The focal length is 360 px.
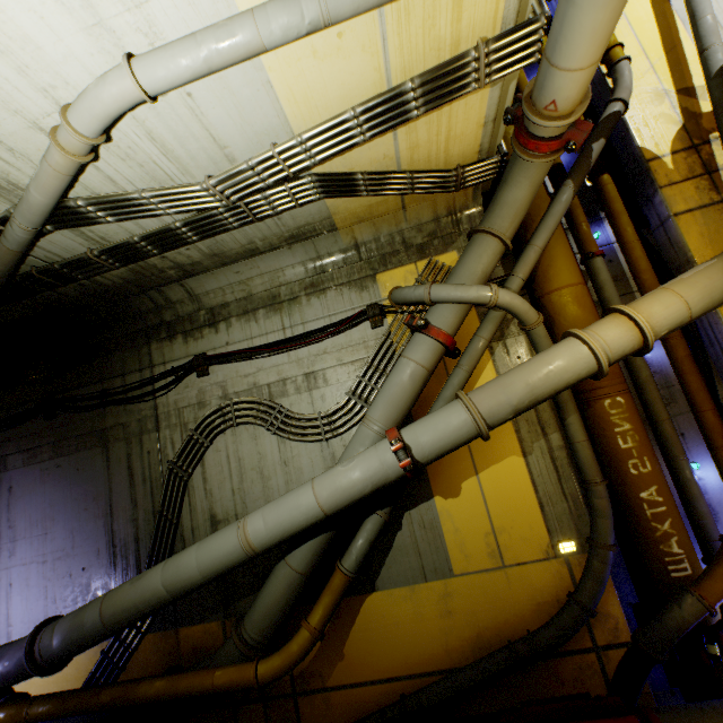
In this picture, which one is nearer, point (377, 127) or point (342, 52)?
point (342, 52)

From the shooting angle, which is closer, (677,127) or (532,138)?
(532,138)

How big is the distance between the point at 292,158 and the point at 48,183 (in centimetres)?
232

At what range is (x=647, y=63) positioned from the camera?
5.64 m

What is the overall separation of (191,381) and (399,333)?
11.7 feet

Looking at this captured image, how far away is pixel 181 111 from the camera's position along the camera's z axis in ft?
10.8

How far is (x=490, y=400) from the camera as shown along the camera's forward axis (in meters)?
3.98

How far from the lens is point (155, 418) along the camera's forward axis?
19.9ft

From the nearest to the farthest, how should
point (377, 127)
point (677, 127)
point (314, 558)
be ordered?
point (377, 127) → point (314, 558) → point (677, 127)

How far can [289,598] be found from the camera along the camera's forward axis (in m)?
4.48

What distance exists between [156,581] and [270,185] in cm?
486

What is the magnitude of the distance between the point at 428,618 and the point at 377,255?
5257 mm

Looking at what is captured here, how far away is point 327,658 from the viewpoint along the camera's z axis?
16.1ft

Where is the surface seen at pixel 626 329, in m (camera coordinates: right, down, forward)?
(2.83, -0.34, 3.86)

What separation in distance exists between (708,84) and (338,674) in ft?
31.3

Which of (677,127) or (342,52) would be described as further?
(677,127)

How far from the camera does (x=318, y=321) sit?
19.2 feet

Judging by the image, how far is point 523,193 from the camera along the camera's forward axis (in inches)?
181

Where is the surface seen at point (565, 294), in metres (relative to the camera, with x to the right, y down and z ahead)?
(2.81, -0.93, 4.98)

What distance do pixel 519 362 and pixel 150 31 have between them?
5.18 meters

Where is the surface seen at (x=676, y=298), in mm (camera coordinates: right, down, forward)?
(3335, -665, 3832)

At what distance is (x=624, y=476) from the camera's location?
448cm

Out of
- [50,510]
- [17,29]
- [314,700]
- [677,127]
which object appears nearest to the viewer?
[17,29]
